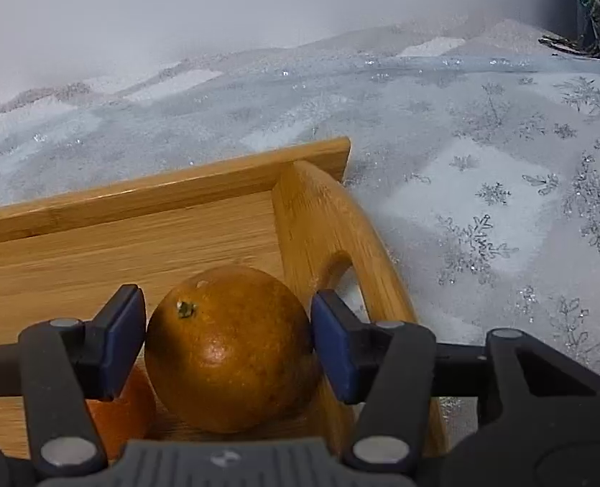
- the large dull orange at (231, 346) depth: 12.4 centimeters
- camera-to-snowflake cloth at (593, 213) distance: 23.8 centimeters
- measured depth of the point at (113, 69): 54.2 centimeters
